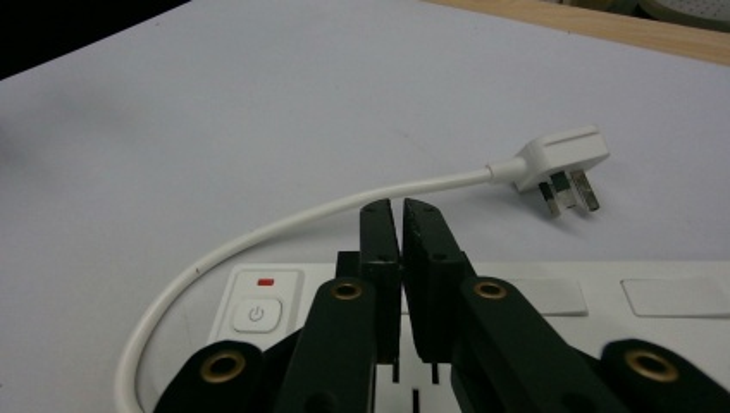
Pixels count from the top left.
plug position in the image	(563, 160)
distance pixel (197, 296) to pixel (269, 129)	12.7 cm
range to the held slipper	no held slipper visible
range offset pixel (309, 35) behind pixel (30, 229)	12.8 cm
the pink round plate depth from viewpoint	pink round plate not visible
